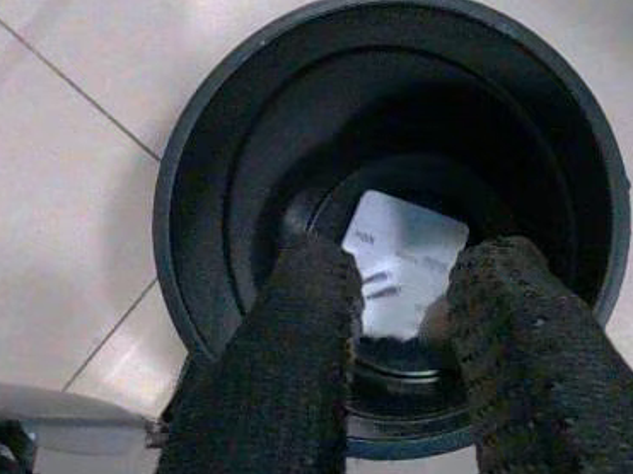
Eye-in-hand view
d(the spot at pixel (606, 67), the white packet at (405, 253)): 24.9 cm
spatial distance the spot at pixel (103, 295) to the spot at pixel (256, 227): 23.7 cm
range to the white packet at (405, 253): 58.7 cm
the spot at pixel (338, 215) depth (from camera): 60.7 cm
